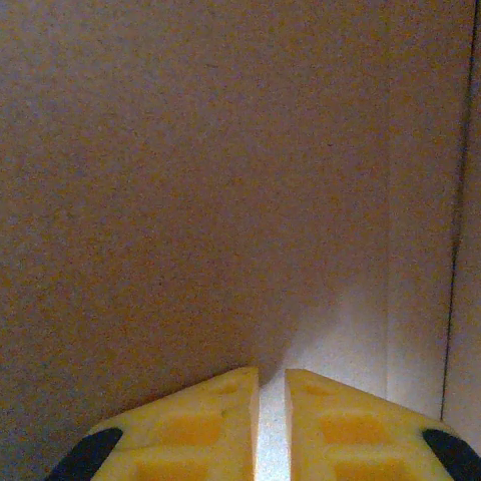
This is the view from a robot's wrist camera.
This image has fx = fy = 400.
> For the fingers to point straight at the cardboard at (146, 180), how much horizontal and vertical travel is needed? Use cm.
left by 2.2; up by 5.2
